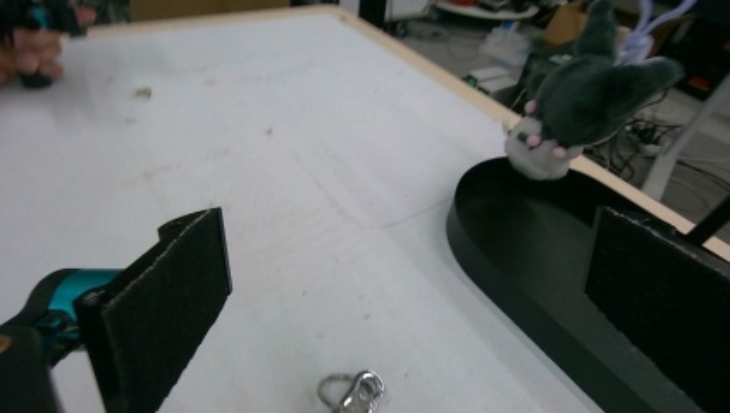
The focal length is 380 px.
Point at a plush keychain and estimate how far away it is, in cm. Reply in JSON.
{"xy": [596, 90], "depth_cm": 26.0}
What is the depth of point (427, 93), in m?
0.474
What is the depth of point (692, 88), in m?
2.217
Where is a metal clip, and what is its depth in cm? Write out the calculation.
Pixel: (365, 391)
Endpoints: (317, 391), (383, 391)
Size in the image = 383 - 317 = 66 px
True size: about 3.6 cm
Depth = focal length * true size / size in the image = 380 * 3.6 / 66 = 20.7 cm
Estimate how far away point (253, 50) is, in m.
0.515
